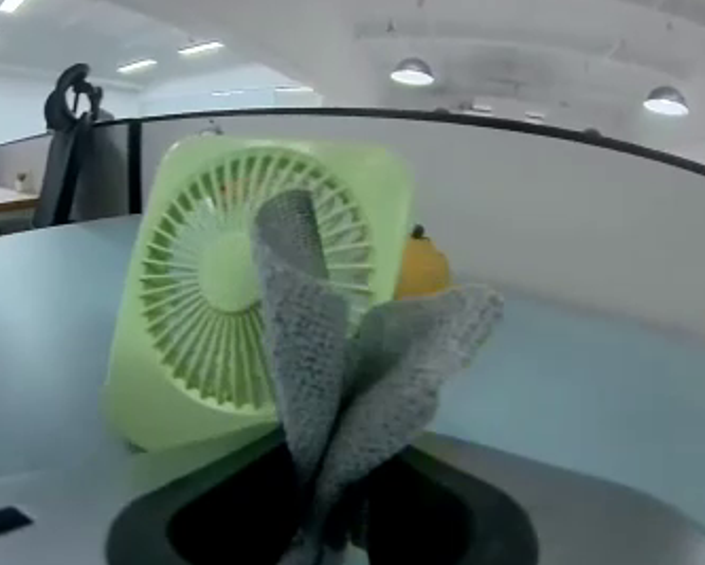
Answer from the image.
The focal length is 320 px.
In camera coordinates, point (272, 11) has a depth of 9 feet.
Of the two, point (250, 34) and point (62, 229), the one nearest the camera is point (62, 229).
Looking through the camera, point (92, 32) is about 11 feet away.
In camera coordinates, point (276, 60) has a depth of 10 feet.
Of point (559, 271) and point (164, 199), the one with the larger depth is point (559, 271).
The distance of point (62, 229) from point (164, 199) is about 2 feet.
